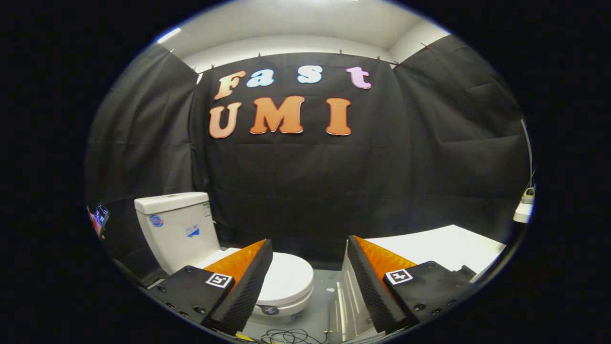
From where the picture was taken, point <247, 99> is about 44.3 inches away.
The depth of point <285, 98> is 43.3 inches.
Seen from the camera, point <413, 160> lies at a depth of 39.7 inches.
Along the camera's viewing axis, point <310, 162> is 42.9 inches out.
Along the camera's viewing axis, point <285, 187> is 43.9 inches out.
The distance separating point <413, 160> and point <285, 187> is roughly 40.3 inches.
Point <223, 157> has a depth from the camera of 45.7 inches.
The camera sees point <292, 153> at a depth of 43.4 inches.
